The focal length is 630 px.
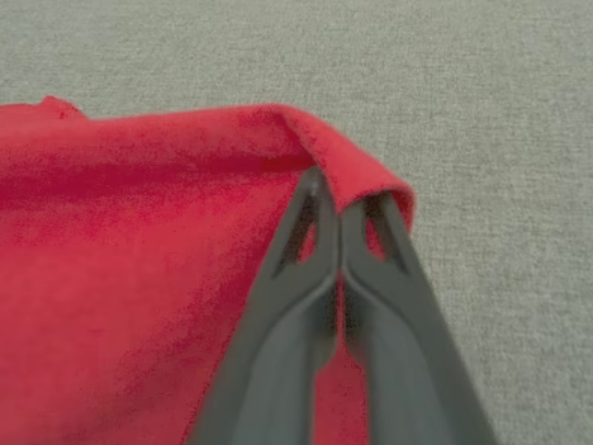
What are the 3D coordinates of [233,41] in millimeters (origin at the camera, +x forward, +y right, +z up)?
(277, -28, 81)

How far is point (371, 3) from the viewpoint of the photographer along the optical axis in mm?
298

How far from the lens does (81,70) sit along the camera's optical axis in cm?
26.9

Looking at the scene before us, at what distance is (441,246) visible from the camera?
0.186m

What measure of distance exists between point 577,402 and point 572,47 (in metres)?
0.159

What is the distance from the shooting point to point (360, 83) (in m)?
0.244

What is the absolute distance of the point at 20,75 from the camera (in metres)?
0.271

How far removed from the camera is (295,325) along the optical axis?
2.97 inches

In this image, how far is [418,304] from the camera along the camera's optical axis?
76mm

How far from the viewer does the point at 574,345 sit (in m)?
0.163

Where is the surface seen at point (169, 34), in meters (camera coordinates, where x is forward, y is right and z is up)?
(0.286, -0.059, 0.087)

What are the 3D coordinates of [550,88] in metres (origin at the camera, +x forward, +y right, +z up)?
(0.233, 0.098, 0.051)

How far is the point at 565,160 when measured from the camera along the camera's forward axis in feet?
0.671
